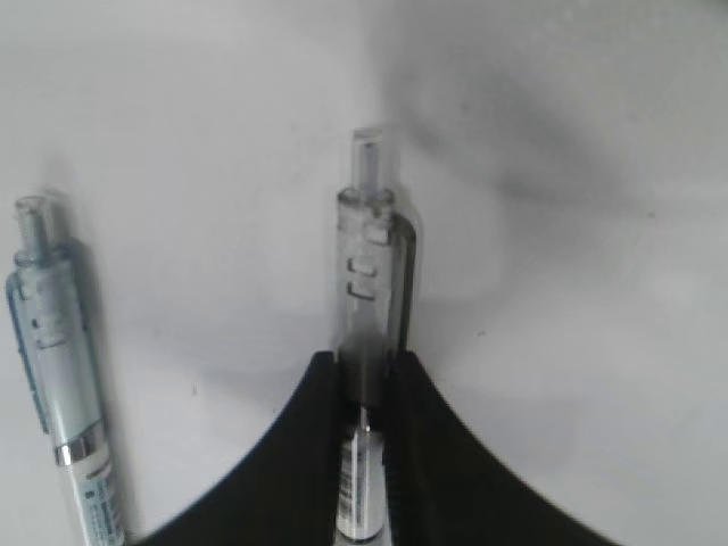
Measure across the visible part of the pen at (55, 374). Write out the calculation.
Actual size ≈ 1.4 cm
Endpoints: (29, 380), (92, 367)
Size in pixels = √((92 - 29)² + (380 - 367)²) = 64 px
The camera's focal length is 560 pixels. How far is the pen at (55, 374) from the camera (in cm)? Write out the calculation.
Distance from the camera = focal length × actual size / size in pixels = 560 × 1.4 / 64 = 12.2 cm
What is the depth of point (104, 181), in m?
0.11
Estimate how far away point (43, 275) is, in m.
0.11
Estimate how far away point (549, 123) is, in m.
0.10
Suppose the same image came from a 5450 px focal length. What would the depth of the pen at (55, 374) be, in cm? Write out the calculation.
Distance from the camera = focal length × actual size / size in pixels = 5450 × 1.4 / 64 = 119.2 cm
